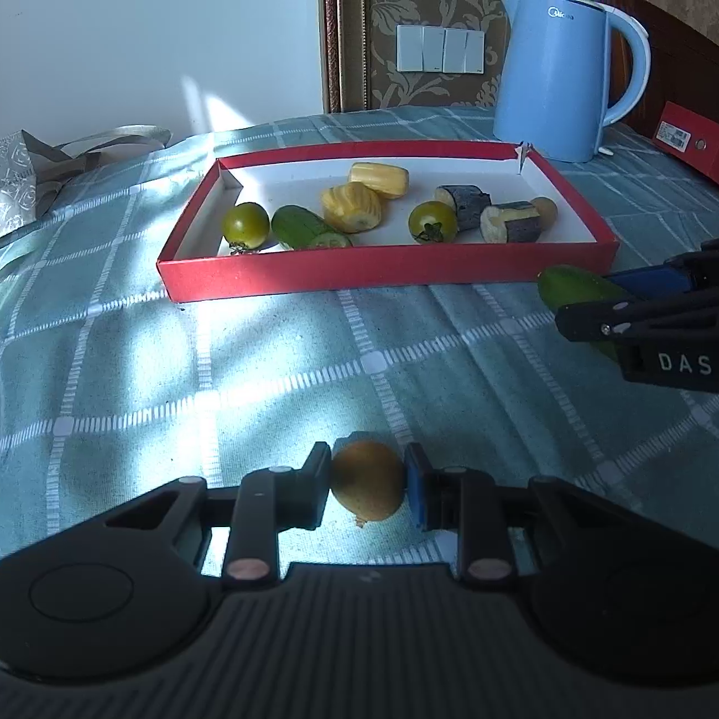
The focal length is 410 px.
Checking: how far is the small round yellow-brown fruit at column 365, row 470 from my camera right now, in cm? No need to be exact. 14 cm
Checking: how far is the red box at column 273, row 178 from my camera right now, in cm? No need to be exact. 37 cm
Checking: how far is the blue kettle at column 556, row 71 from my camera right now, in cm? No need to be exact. 38 cm
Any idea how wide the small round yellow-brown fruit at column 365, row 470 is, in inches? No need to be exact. 1 in
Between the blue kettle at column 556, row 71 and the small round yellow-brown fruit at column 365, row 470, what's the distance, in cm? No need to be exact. 51 cm
